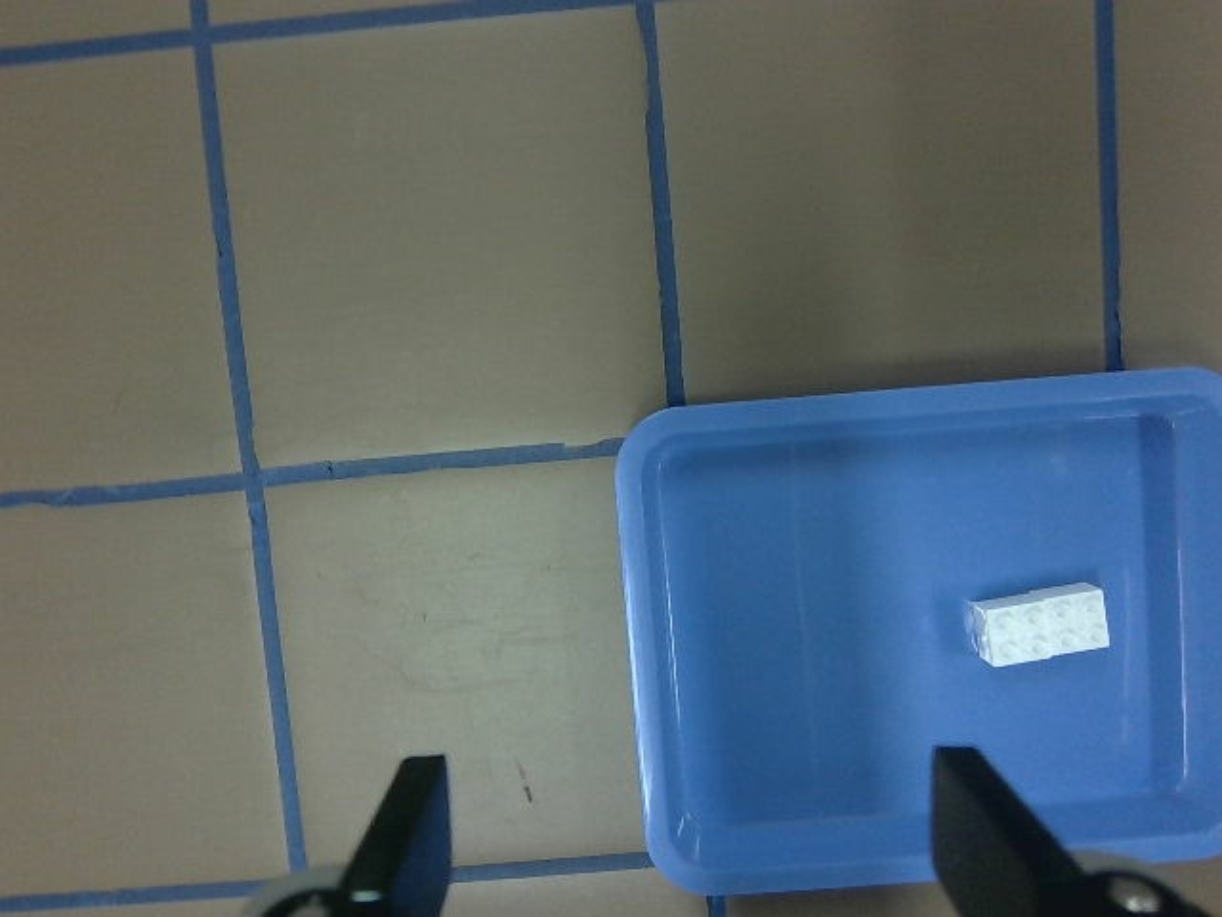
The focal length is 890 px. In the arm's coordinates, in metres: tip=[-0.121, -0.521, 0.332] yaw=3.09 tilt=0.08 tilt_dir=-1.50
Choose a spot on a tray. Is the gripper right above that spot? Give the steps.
Tray: pixel (812, 539)
Where the gripper would land: (651, 552)
Error right in the image ≈ 0.090 m
Error up in the image ≈ 0.003 m
Image right, in the arm's axes = (cos(yaw), sin(yaw)) = (cos(3.09), sin(3.09)) = (-0.999, 0.052)
Image up, in the arm's axes = (-sin(yaw), cos(yaw)) = (-0.052, -0.999)
Move = error right * image right + error up * image up = 0.090 * (-0.999, 0.052) + 0.003 * (-0.052, -0.999) = (-0.090, 0.002) m
Target = tip + move = (-0.121, -0.521) + (-0.090, 0.002) = (-0.211, -0.519) m
Distance to move = sqrt((-0.090)^2 + 0.002^2) = 0.090 m
Lined up (within 0.02 m)? 0.090 >= 0.02, so no
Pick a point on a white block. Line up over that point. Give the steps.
White block: pixel (1062, 619)
Where the gripper would land: (651, 552)
Error right in the image ≈ 0.219 m
Error up in the image ≈ -0.042 m
Image right, in the arm's axes = (cos(yaw), sin(yaw)) = (cos(3.09), sin(3.09)) = (-0.999, 0.052)
Image up, in the arm's axes = (-sin(yaw), cos(yaw)) = (-0.052, -0.999)
Move = error right * image right + error up * image up = 0.219 * (-0.999, 0.052) + (-0.042) * (-0.052, -0.999) = (-0.217, 0.053) m
Target = tip + move = (-0.121, -0.521) + (-0.217, 0.053) = (-0.338, -0.468) m
Distance to move = sqrt((-0.217)^2 + 0.053^2) = 0.223 m
Already lined up (within 0.02 m)? 0.223 >= 0.02, so no
